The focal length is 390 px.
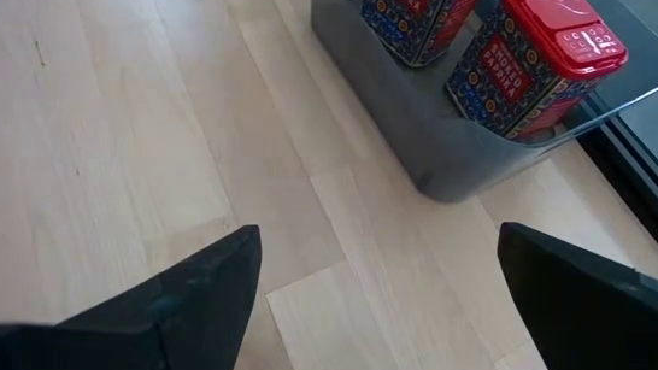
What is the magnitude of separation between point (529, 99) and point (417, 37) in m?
0.085

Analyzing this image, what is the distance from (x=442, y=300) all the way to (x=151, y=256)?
6.09 inches

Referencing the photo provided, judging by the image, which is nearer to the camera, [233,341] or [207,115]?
[233,341]

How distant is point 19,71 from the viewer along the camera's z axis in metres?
0.235

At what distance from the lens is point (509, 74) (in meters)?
0.221

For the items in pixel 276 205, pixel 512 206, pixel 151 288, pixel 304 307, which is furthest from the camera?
pixel 512 206

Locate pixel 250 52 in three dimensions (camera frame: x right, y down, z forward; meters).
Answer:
(-0.054, -0.090, 0.267)

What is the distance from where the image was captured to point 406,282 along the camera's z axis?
213 millimetres

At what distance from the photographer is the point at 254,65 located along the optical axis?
0.864ft

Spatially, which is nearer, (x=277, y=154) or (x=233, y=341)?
(x=233, y=341)

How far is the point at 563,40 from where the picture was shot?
0.625 ft

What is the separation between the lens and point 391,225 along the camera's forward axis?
22.7 cm

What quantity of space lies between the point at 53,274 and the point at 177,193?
68 mm

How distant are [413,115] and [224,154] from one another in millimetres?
110

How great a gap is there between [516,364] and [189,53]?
26.9 centimetres

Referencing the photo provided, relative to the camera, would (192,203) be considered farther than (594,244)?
No

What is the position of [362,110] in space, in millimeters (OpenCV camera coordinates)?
(22, -50, 260)

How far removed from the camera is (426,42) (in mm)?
258

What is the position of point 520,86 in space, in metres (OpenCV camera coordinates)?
(0.107, -0.056, 0.216)

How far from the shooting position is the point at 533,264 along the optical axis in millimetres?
89

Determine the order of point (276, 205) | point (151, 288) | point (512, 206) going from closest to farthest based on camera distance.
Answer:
point (151, 288) → point (276, 205) → point (512, 206)

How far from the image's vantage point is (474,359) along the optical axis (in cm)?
20.1

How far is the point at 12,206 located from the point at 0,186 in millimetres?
14
